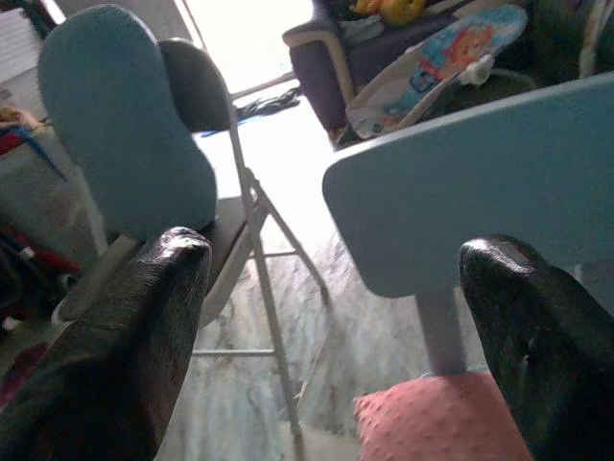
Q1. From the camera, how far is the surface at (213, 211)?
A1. 80.7 cm

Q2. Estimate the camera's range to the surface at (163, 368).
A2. 7.1 cm

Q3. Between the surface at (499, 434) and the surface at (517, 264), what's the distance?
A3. 41.3 cm

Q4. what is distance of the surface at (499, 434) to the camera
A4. 40.4 cm

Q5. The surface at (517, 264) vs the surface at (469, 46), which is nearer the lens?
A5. the surface at (517, 264)

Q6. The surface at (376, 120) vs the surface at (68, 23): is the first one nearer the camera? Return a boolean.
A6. false

